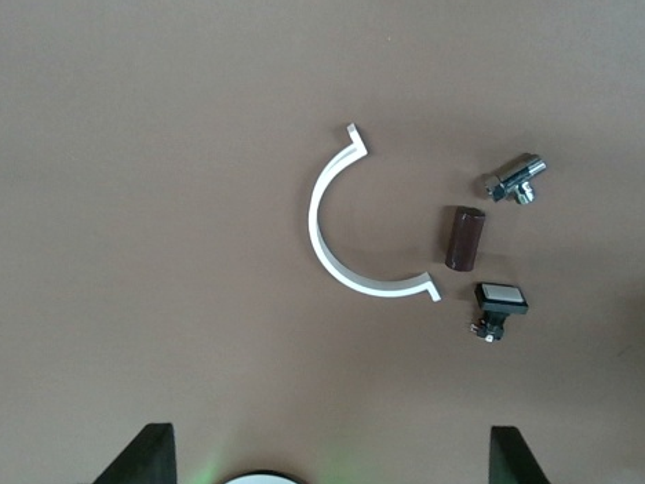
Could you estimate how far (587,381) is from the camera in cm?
61.0

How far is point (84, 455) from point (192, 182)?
0.382 m

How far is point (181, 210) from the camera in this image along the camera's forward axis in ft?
1.795

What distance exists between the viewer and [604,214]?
534mm

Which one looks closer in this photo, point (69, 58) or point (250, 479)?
point (69, 58)

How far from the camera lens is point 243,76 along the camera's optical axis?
0.497m

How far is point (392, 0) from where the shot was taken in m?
0.468

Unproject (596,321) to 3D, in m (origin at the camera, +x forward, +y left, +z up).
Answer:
(0.580, -0.311, -0.091)

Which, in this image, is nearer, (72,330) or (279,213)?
(279,213)

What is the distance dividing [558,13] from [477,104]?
0.343 feet

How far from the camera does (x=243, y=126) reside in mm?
514

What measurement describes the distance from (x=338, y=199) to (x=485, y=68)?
18.6 centimetres

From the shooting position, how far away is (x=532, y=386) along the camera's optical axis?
0.615 m

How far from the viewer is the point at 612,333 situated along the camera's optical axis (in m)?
0.585

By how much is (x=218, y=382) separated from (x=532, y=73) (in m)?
0.469

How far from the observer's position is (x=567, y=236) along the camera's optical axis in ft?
1.785

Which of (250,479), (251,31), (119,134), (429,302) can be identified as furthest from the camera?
(250,479)

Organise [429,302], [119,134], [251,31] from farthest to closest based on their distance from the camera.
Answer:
1. [429,302]
2. [119,134]
3. [251,31]

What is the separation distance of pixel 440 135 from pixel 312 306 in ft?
0.738

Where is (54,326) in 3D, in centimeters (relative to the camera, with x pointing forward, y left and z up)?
(60.2, 29.1, -9.2)

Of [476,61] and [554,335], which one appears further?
[554,335]

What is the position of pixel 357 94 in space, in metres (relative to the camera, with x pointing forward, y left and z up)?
(0.499, -0.033, 0.137)

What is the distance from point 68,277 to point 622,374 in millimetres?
636
